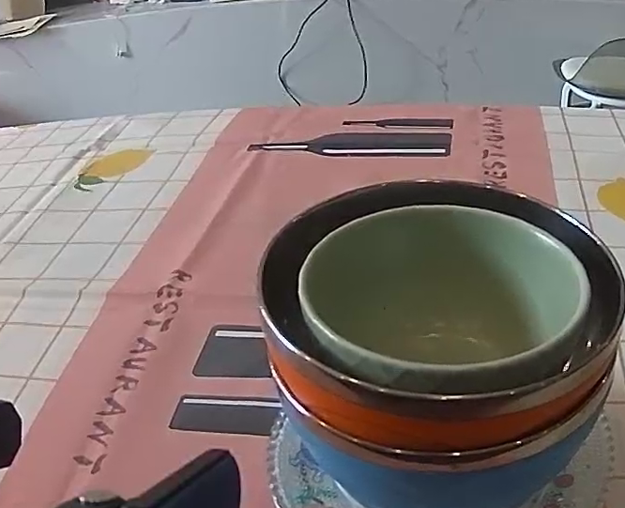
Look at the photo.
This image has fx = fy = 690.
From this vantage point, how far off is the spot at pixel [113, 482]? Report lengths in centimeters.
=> 31.4
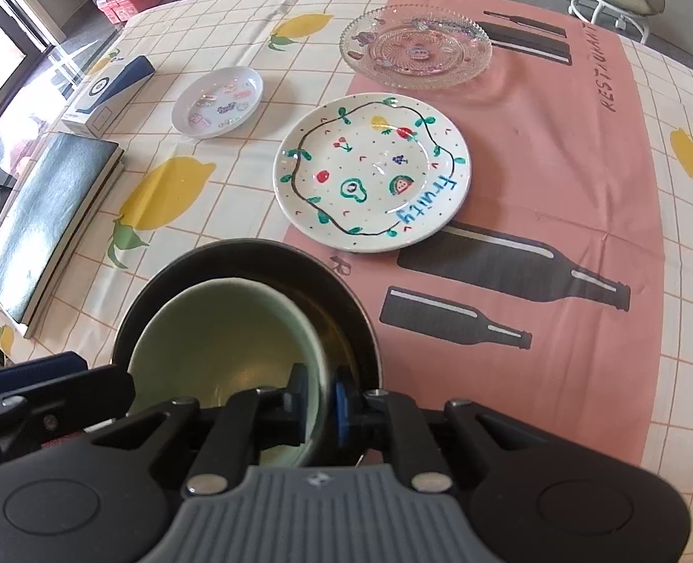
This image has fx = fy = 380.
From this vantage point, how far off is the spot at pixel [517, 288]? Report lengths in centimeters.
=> 23.3
